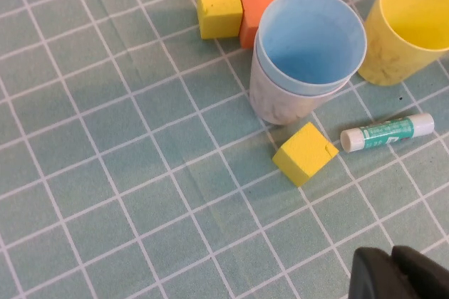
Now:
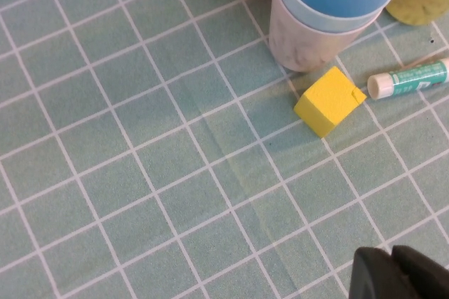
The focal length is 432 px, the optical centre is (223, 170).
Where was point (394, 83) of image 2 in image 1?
[365, 138]
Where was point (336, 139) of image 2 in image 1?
[311, 188]
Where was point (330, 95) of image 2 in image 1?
[305, 148]
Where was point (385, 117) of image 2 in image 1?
[357, 169]
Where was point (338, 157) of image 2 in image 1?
[313, 206]
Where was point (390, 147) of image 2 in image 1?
[362, 196]
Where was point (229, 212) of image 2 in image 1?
[210, 258]
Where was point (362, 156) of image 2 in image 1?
[336, 205]
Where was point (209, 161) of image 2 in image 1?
[192, 208]
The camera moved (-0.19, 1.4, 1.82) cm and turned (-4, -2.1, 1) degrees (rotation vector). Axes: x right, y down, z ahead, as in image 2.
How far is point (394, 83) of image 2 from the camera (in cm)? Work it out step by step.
Match in image 1: (365, 138)
Lens distortion: small
Corrected for the turn = (365, 138) rotated by (4, 2.1, -1) degrees = (383, 104)
Disparity in y = 104 - 83 = 21 px
Pixels from centre = 104 - 170 = -66 px
Depth = (focal length * move down - pixels from centre * move ahead) / disparity = (432 * 1.4 - (-66) * 1.82) / 21 = (604.8 - (-120.12)) / 21 = 724.92 / 21 = 34.5 cm
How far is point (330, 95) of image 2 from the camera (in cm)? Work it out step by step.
Match in image 1: (305, 148)
Lens distortion: small
Corrected for the turn = (305, 148) rotated by (4, 2.1, -1) degrees = (321, 116)
Disparity in y = 116 - 95 = 21 px
Pixels from centre = 116 - 170 = -54 px
Depth = (focal length * move down - pixels from centre * move ahead) / disparity = (432 * 1.4 - (-54) * 1.82) / 21 = (604.8 - (-98.28)) / 21 = 703.08 / 21 = 33.5 cm
